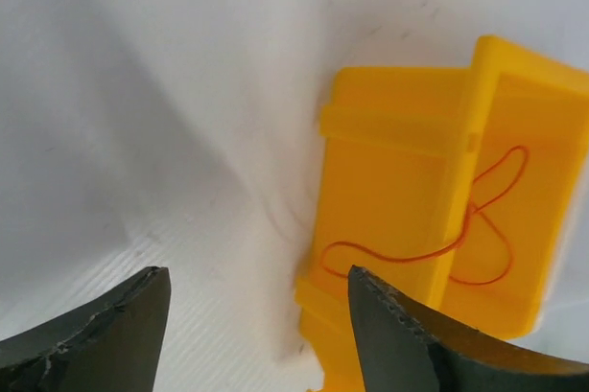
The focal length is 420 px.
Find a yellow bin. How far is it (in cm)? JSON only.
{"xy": [458, 143], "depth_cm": 15.0}
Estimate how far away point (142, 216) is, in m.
0.17
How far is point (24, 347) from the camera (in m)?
0.08
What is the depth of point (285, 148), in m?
0.20
